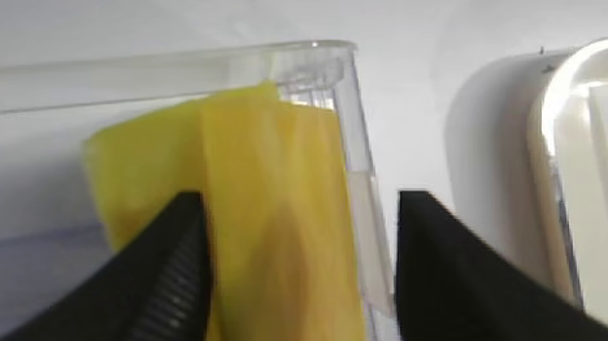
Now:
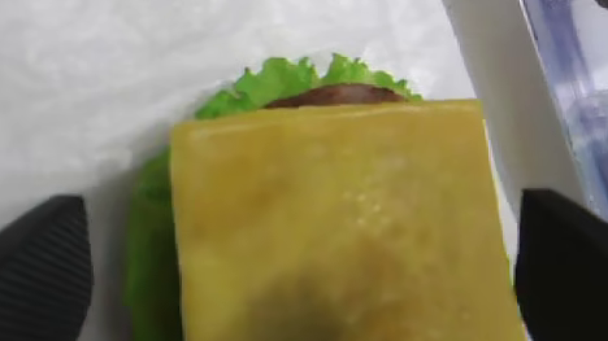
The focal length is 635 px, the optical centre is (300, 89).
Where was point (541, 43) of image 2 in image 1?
out of view
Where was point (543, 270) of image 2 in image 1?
on the gripper
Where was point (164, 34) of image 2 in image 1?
out of view
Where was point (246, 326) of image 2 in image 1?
on the gripper
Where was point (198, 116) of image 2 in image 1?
out of view
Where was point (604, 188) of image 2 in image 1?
out of view
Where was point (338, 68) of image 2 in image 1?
out of view
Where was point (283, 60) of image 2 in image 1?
out of view
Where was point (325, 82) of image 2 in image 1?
out of view
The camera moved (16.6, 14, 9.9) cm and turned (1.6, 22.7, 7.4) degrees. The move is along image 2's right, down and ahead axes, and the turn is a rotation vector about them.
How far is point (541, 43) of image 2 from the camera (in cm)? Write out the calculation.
In image 1: out of view, so can't triangulate
Depth by eye ≈ 27.7 cm
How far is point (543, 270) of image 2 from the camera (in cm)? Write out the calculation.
In image 1: it moves with the camera, so can't triangulate
Depth by eye ≈ 10.7 cm
